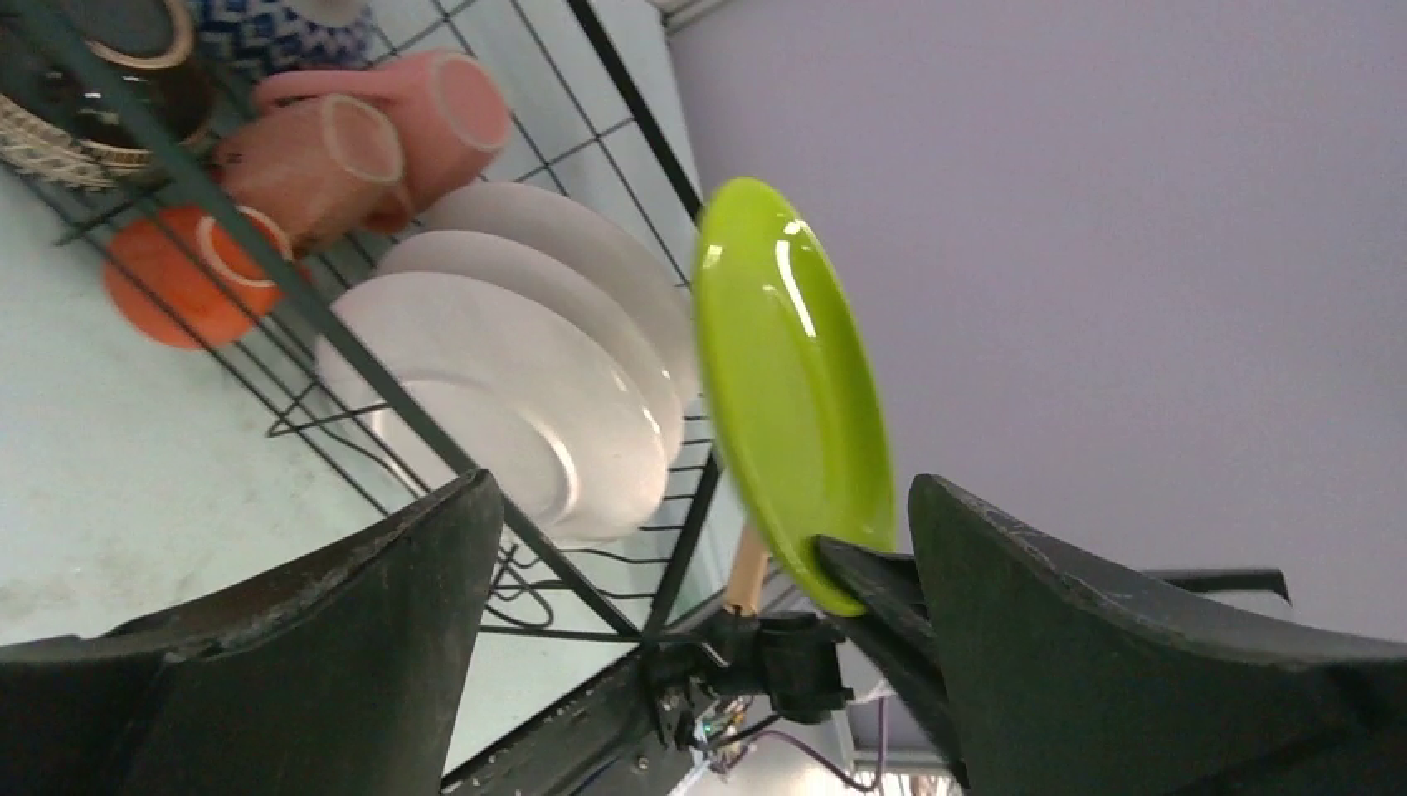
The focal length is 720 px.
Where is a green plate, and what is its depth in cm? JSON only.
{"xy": [788, 382], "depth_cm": 26.5}
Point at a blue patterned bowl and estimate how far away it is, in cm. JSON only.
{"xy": [266, 37], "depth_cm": 37.0}
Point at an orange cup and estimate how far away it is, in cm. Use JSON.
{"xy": [148, 256], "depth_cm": 29.8}
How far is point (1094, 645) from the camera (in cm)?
7.5
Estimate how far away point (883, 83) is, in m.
0.85
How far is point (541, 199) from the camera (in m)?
0.37
